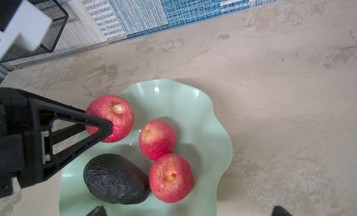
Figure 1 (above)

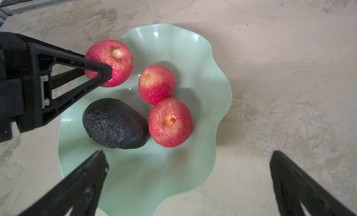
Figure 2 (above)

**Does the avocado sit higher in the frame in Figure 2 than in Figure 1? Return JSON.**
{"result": "yes"}

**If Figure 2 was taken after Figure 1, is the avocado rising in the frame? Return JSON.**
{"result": "yes"}

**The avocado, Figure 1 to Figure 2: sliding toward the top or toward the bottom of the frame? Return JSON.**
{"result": "toward the top"}

